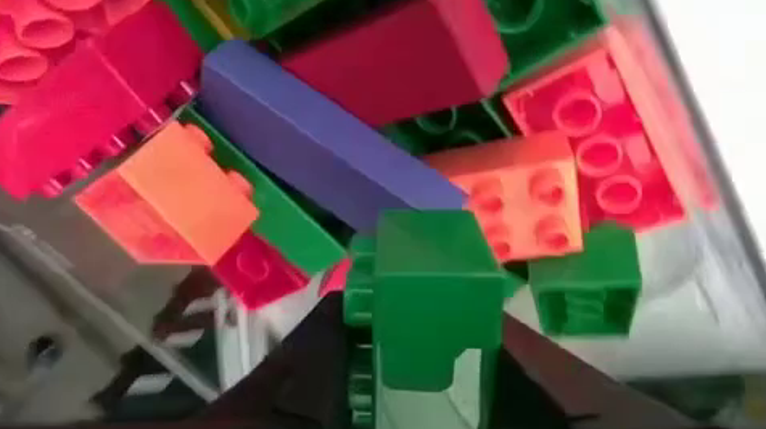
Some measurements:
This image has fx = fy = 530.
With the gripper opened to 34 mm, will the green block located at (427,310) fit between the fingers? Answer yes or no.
Yes
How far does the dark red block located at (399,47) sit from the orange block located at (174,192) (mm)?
It comes to 63 mm.
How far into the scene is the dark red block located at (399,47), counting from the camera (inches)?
Roughly 4.4 in.
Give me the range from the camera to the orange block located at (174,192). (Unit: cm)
The camera is 12.8 cm from the orange block located at (174,192).
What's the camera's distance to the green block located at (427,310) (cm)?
It's roughly 8.2 cm from the lens.
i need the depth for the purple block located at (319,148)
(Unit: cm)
Close to 13.0 cm.
